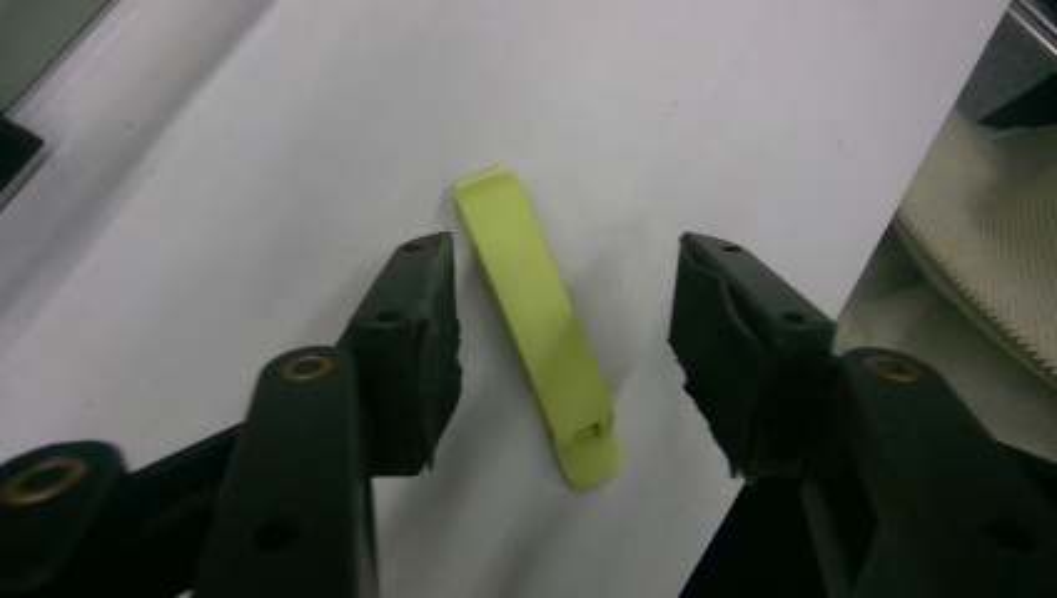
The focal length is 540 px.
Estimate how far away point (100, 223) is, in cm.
10.4
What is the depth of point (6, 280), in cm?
10.1
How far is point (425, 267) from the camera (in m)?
0.090
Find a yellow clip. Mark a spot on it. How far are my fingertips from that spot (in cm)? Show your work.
Where the fingertips would meet: at (552, 275), depth ≈ 10.8 cm
Yellow clip: at (514, 260), depth ≈ 10.7 cm
Forward = object depth - fingertip depth = 10.7 - 10.8 = -0.1 cm
Right of the fingertips ≈ -0.7 cm
Down from the fingertips ≈ -0.3 cm
Straight-line distance = √(forward² + right² + down²) = √((-0.1)² + (-0.7)² + (-0.3)²) = 0.8 cm
